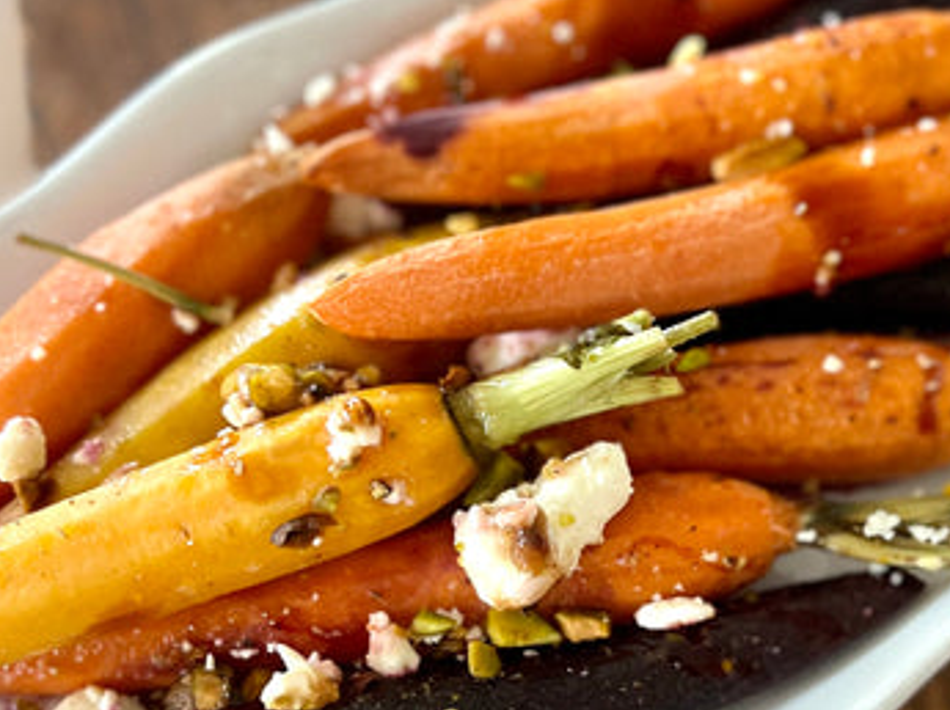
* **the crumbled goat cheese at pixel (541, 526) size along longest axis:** 2.8 cm
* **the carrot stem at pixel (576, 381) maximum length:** 4.0 cm
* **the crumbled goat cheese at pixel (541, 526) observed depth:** 33.7 cm
